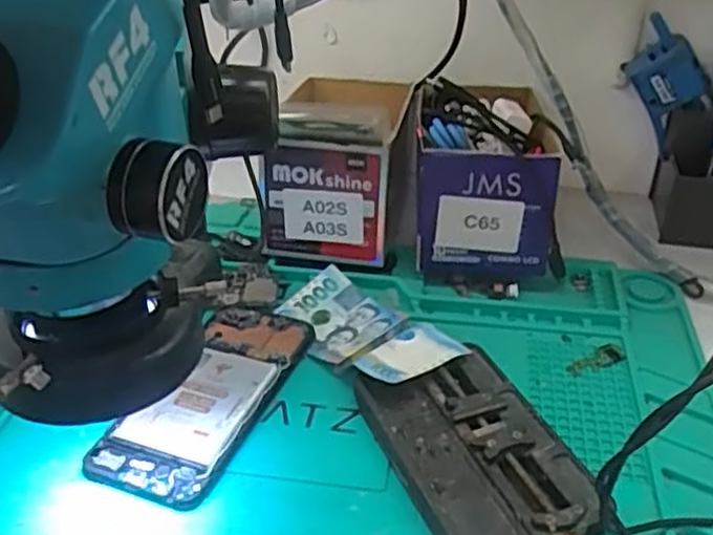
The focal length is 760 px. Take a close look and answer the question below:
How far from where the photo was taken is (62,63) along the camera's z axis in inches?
7.95

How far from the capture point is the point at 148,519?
1.283ft

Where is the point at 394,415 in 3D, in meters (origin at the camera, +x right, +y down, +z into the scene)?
(0.022, 0.087, 0.445)

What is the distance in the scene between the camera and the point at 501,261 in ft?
1.815

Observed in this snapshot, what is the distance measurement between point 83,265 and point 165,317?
0.207 feet

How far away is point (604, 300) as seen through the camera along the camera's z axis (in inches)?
21.58

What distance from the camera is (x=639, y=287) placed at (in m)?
0.569

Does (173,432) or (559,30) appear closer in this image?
(173,432)

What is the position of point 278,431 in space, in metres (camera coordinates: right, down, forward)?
(-0.046, 0.096, 0.446)

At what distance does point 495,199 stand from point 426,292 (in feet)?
0.275

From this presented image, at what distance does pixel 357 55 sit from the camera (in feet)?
2.365

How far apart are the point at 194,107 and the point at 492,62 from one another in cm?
33.7

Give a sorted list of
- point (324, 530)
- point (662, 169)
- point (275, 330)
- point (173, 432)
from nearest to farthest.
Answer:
point (324, 530)
point (173, 432)
point (275, 330)
point (662, 169)

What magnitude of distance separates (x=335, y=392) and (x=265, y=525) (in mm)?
103

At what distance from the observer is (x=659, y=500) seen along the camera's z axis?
413 millimetres

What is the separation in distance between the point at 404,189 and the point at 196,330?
33.1cm

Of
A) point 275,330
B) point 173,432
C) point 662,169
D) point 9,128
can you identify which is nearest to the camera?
point 9,128

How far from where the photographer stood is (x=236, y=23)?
385mm

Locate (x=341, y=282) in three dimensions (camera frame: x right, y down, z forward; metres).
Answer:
(-0.011, 0.011, 0.554)

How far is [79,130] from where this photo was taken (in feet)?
0.688

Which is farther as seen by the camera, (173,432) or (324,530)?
(173,432)

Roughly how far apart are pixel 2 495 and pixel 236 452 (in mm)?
124

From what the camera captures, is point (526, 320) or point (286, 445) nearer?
point (286, 445)
